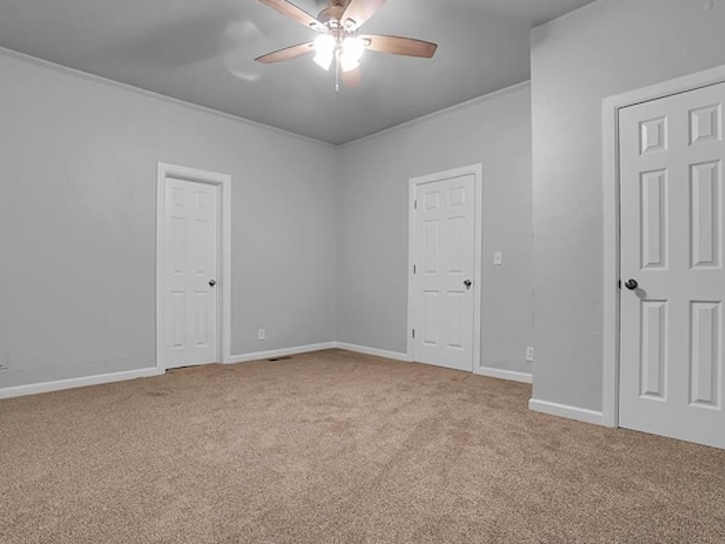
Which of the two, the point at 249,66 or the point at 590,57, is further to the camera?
the point at 249,66

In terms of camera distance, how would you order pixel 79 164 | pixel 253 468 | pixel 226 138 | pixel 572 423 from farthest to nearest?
pixel 226 138
pixel 79 164
pixel 572 423
pixel 253 468

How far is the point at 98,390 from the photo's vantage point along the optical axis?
150 inches

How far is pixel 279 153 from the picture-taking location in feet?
18.1

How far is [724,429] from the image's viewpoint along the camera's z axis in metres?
2.36

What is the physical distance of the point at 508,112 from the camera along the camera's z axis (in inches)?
169

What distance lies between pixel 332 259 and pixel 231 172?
5.82ft

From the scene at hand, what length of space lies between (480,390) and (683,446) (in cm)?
156

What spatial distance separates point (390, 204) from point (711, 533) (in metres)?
4.34

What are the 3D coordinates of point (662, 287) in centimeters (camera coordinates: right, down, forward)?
(184, 9, 261)

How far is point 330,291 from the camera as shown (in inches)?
238

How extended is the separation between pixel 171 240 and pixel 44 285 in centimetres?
120

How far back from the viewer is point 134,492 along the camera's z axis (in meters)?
1.97

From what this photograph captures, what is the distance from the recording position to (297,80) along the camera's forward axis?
4.09 metres

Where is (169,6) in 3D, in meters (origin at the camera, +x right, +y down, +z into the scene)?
(-1.31, -1.81, 3.00)

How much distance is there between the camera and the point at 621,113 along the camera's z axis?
278 centimetres

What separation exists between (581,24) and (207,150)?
149 inches

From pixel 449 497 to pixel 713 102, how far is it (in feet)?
8.59

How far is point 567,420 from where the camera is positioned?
114 inches

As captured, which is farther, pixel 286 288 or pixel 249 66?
pixel 286 288

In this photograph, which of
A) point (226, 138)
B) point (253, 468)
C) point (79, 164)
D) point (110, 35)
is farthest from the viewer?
point (226, 138)

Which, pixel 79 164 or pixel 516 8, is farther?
pixel 79 164

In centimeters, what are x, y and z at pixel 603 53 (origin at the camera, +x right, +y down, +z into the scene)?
(161, -146, 285)
